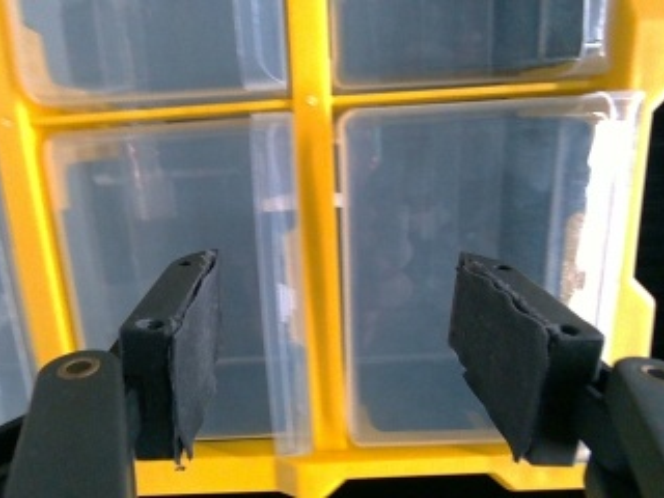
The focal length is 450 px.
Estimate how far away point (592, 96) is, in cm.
12.8
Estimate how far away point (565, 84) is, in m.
0.134
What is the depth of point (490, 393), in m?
0.086
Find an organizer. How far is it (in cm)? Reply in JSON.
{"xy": [117, 52], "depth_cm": 13.4}
